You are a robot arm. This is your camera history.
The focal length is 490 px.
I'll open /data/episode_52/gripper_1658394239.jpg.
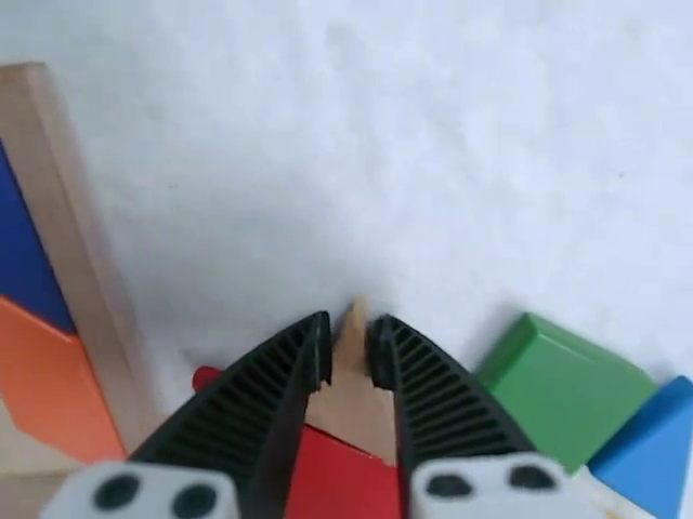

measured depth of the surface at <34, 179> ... 10.0 centimetres
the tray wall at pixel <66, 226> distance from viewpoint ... 10.5 centimetres
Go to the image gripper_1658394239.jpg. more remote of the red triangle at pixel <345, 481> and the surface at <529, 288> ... the red triangle at pixel <345, 481>
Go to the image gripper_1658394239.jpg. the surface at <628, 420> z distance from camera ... 12.8 centimetres
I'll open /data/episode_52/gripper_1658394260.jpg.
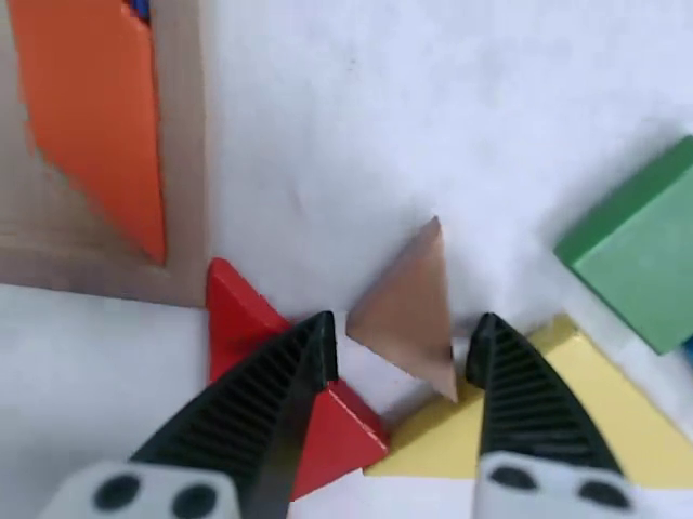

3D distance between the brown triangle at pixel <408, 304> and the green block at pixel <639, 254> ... 4.9 centimetres
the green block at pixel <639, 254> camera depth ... 10.2 centimetres
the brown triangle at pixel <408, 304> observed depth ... 10.9 centimetres
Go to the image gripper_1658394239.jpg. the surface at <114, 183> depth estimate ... 10.8 centimetres
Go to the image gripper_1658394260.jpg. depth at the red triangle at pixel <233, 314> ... 11.8 centimetres
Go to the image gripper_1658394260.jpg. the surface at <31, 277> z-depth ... 11.5 centimetres
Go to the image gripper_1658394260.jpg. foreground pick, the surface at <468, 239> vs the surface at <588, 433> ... the surface at <588, 433>
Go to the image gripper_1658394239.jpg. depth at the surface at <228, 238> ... 11.3 centimetres
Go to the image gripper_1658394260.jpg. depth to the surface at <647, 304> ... 10.6 centimetres
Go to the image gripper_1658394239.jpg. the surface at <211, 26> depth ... 9.4 centimetres
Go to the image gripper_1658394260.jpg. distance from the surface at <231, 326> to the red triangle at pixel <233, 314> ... 0.4 centimetres
